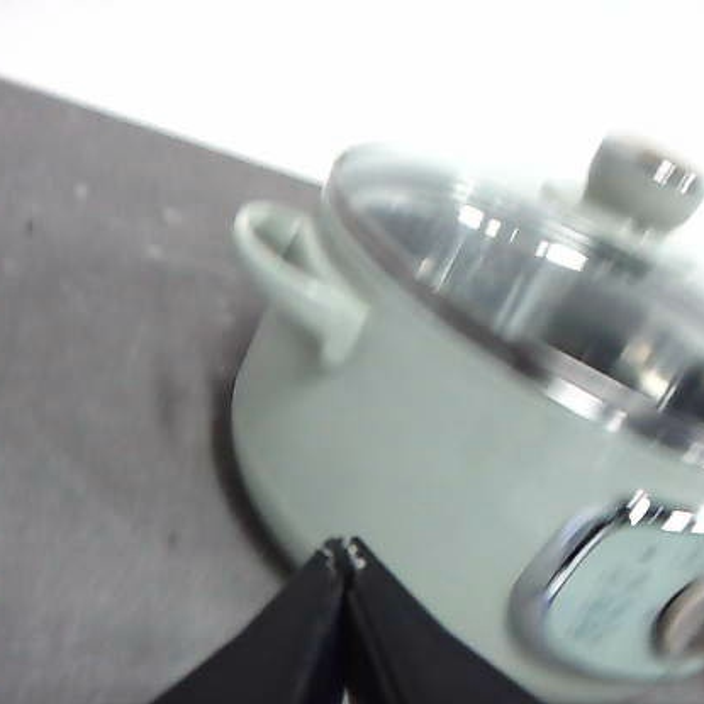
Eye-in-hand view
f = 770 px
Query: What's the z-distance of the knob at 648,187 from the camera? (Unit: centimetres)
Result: about 29.4 cm
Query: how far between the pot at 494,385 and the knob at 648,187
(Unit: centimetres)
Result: about 11.8 cm
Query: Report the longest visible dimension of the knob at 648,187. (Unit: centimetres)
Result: about 4.3 cm
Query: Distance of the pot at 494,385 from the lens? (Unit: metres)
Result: about 0.238 m
